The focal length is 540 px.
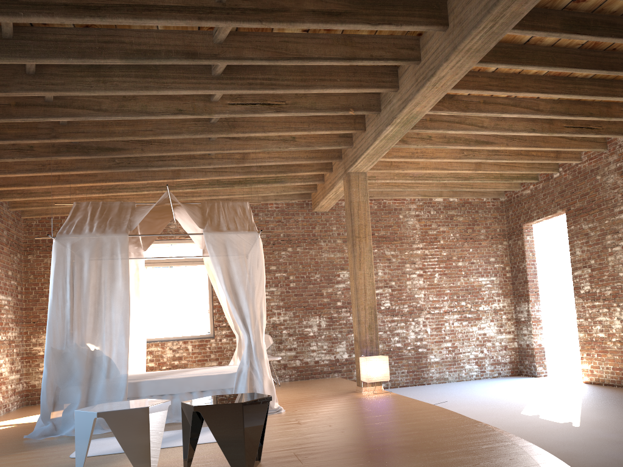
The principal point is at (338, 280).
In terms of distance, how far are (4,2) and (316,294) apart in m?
7.00

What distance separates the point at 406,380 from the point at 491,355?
1909 mm

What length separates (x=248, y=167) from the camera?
8.14 m

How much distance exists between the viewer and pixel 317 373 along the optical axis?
9.91m

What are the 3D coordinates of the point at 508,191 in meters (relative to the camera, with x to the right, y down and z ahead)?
(3.51, -1.83, 11.06)

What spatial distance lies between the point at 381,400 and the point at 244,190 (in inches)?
182

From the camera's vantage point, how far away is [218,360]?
949 centimetres

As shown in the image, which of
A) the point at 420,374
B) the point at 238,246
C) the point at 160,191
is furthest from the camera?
the point at 420,374

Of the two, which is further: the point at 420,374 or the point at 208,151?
the point at 420,374

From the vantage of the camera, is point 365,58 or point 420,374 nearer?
point 365,58

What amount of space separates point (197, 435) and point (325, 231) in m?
6.84

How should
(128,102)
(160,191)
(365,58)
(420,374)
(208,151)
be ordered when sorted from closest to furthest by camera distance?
(365,58) → (128,102) → (208,151) → (160,191) → (420,374)

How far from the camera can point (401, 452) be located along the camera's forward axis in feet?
12.6

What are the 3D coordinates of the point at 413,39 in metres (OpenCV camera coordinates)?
(0.70, -2.28, 5.08)

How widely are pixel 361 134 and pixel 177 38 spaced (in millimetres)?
2951

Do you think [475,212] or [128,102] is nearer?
[128,102]

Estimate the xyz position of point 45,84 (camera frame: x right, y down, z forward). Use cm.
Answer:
(-261, -174, 478)

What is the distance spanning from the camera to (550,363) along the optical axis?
17.0 meters

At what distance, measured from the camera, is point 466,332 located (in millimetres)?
10740

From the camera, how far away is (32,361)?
28.8 feet

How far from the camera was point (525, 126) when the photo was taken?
7.36 metres

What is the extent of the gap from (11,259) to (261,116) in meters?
5.09

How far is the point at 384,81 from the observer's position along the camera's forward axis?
5.61 m
